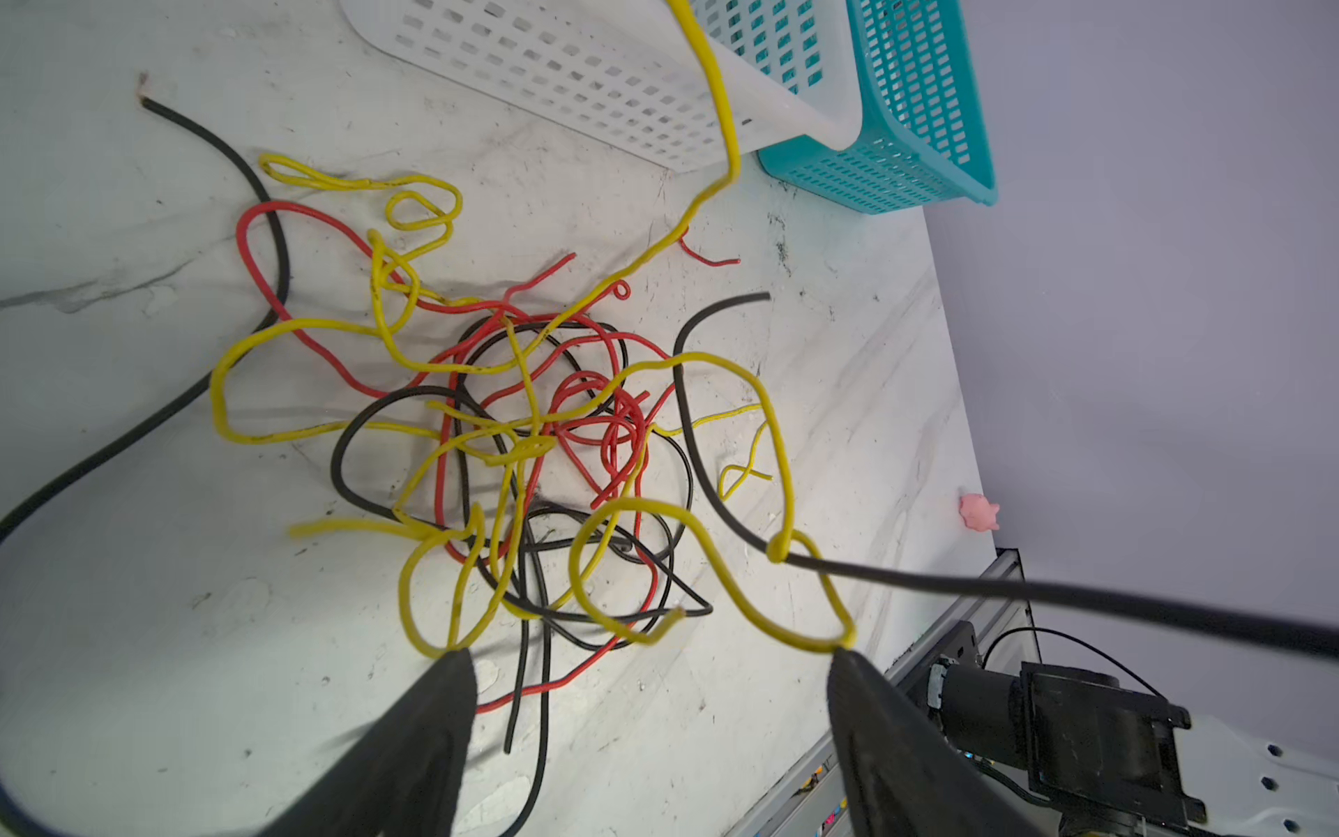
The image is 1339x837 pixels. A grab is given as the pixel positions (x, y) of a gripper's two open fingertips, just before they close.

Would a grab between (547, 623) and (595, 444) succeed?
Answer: No

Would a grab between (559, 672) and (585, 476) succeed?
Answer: No

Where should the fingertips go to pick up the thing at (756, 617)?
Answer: [[693, 649], [696, 492]]

